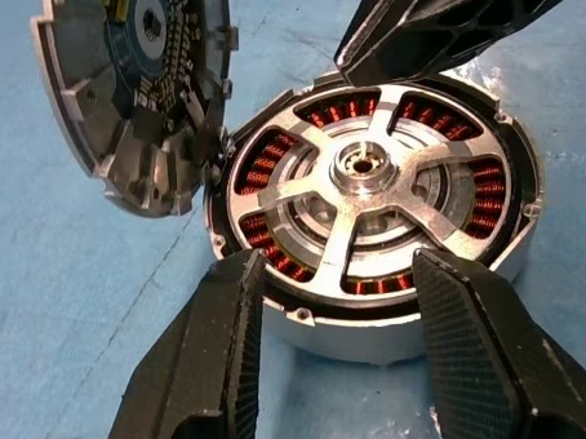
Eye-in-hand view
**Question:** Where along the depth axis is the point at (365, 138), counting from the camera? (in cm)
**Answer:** 15.2

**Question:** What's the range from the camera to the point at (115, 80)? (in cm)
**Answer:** 10.3

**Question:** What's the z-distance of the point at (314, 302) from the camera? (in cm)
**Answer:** 12.6

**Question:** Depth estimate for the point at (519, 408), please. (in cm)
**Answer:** 6.3

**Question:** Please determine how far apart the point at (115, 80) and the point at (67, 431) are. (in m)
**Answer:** 0.105

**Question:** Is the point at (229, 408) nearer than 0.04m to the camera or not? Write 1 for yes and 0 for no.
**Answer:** 0

